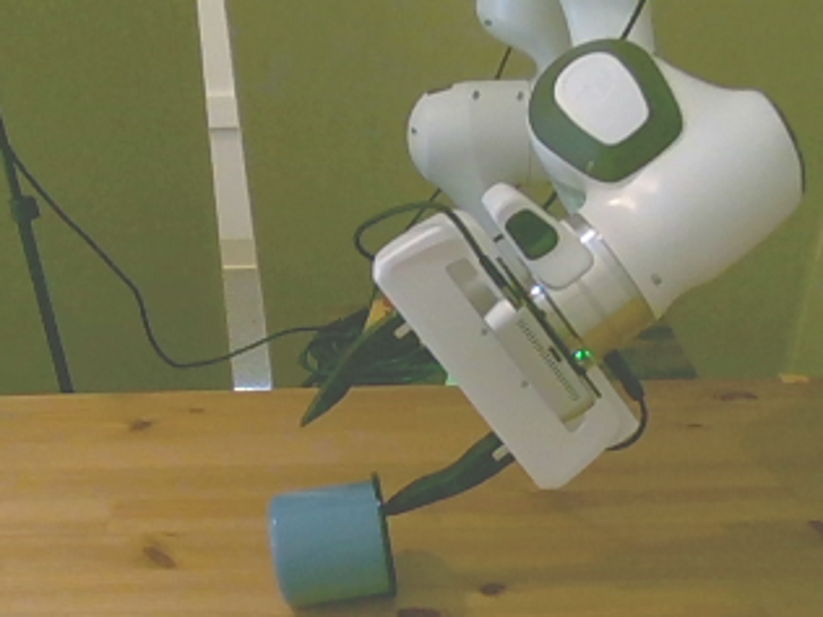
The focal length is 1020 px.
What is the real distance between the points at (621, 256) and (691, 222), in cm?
4.4
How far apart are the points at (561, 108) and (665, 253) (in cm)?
11.4
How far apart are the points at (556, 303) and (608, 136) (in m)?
0.105
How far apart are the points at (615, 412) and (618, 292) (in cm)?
9.0
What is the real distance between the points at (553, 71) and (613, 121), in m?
0.061
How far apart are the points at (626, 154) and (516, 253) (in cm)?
8.8
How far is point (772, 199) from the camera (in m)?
0.605
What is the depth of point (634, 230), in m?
0.616
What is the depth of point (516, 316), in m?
0.653
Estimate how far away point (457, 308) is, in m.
0.648
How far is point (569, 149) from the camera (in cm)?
63.8
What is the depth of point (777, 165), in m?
0.598
